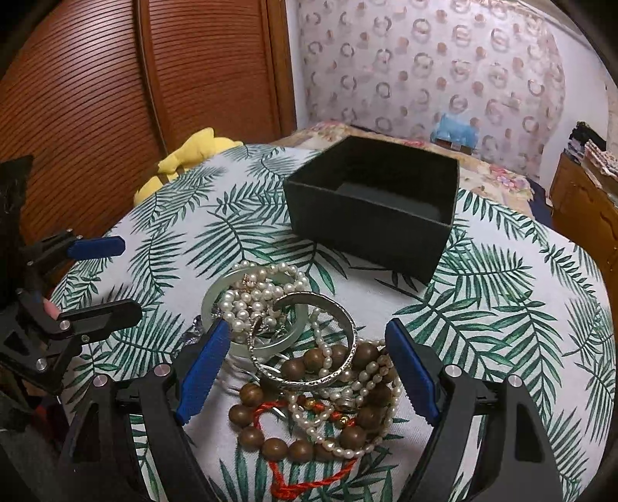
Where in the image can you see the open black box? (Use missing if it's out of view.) [371, 216]
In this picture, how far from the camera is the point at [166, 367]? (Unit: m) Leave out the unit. 0.066
